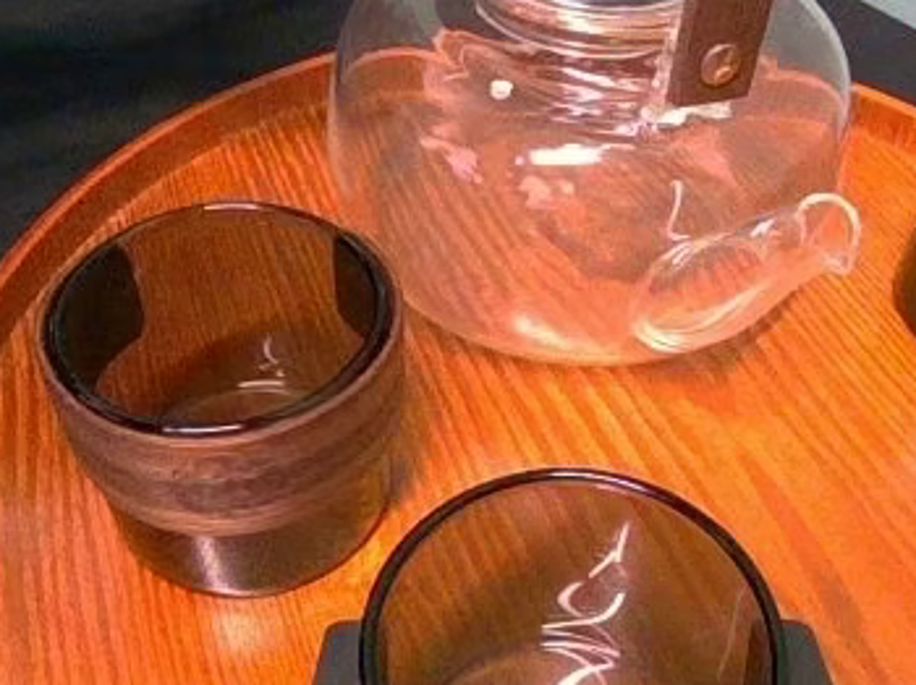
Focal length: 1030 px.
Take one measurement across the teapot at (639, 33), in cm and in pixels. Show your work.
Real span ≈ 13.3 cm
Endpoints: (341, 33), (836, 33)
Apparent span = 836 - 341 = 495 px
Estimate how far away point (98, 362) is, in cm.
22.1
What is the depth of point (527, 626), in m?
0.197
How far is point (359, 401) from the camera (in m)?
0.198
